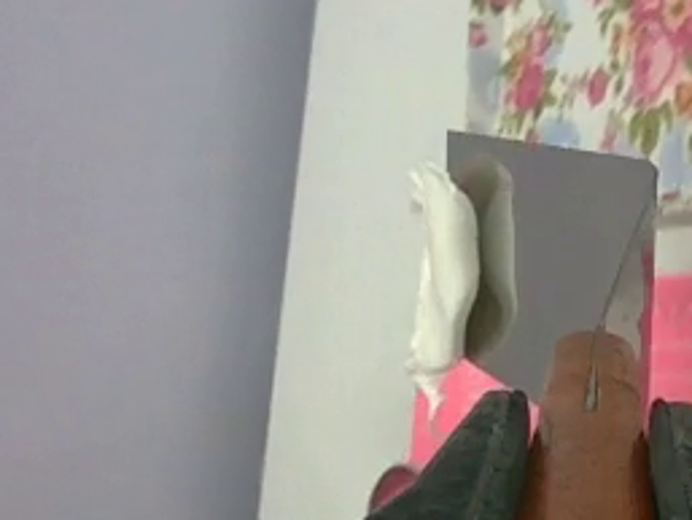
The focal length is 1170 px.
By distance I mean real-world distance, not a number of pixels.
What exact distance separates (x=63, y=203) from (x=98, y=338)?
0.290 feet

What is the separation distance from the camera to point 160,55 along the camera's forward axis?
2.724 feet

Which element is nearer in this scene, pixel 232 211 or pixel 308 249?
pixel 308 249

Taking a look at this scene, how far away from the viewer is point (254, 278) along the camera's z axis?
84.9 cm

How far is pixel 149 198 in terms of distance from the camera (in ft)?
2.70

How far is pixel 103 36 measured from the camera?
81.5 centimetres

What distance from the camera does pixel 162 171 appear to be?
0.83 metres

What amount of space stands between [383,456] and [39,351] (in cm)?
25.7

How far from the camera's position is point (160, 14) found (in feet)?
2.73

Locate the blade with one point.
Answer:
[556, 249]

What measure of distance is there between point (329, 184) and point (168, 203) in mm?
125

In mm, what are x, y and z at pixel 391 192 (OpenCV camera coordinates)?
(29, -38, 681)

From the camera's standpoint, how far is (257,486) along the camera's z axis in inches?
33.11

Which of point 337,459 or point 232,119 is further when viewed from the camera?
point 232,119

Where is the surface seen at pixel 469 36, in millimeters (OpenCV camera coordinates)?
(63, -112, 589)

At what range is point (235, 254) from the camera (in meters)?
0.84

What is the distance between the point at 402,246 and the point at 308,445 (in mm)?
153

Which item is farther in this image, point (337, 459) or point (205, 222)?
point (205, 222)

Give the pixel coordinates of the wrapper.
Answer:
(442,276)
